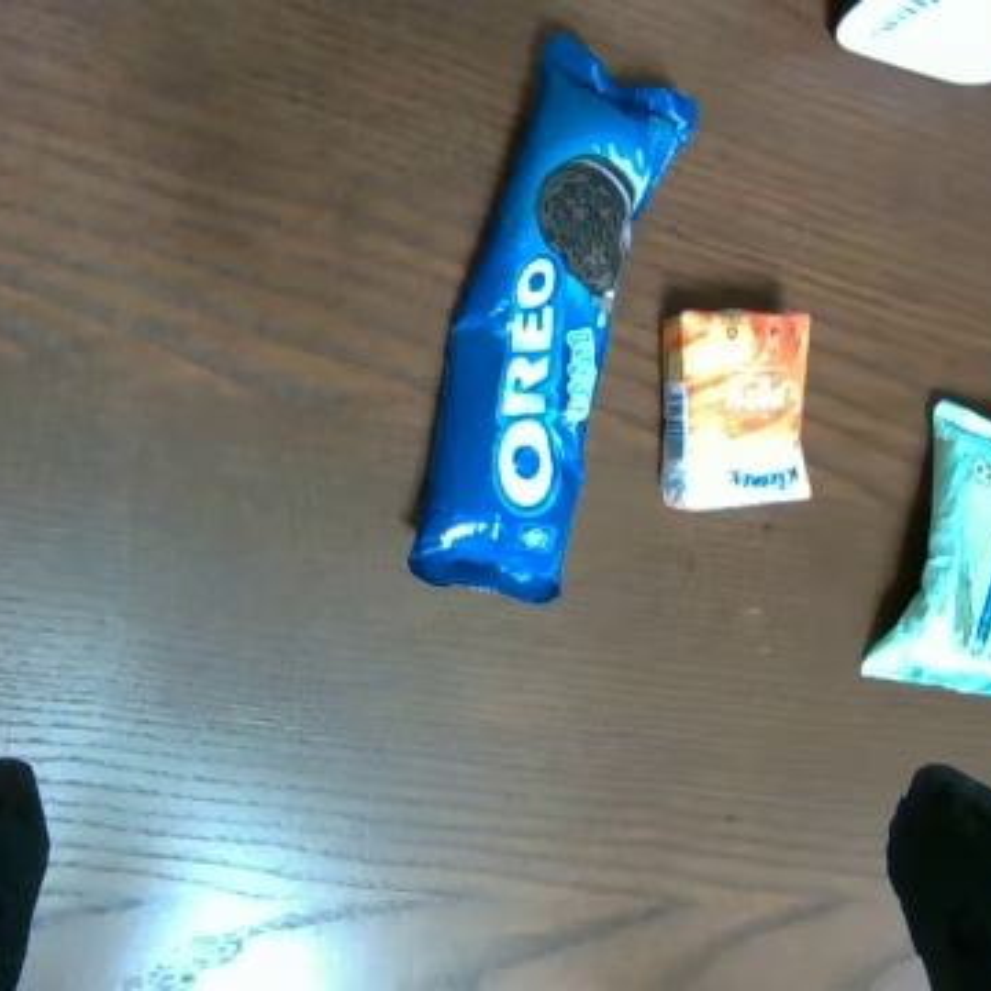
Q1. Give the horizontal offset in the image from the fingertips to the barcode located at 673,386. A rough figure will do. Reply in plain English.
A1. It's 8cm right.

Q2. Shift the hand to face the blue Oreo pack located at 612,128: how much over and up or down? A rough figure will do. Reply in plain English.
A2. Roughly 5cm right and 5cm up.

Q3. What's the lateral misalignment of the orange packet located at 736,353 relative to the jaws? A rough figure will do. Reply in plain English.
A3. I'd say 10cm right.

